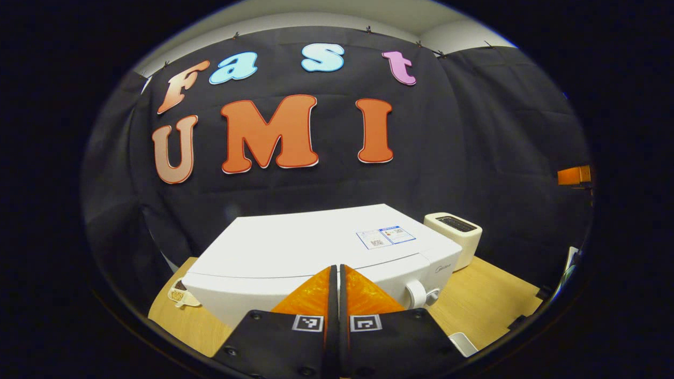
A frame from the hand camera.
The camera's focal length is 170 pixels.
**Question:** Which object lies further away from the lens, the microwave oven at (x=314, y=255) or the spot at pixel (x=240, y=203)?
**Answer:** the spot at pixel (x=240, y=203)

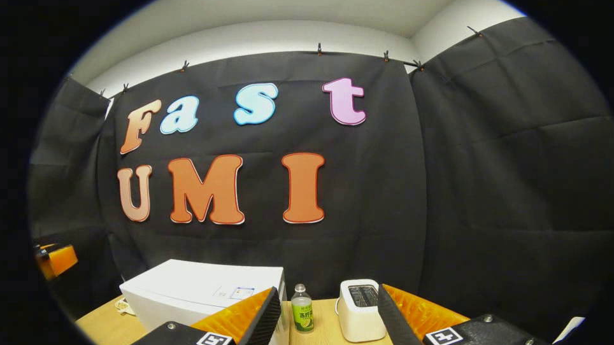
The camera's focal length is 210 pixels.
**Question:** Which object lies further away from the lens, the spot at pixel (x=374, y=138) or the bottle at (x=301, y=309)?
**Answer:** the spot at pixel (x=374, y=138)

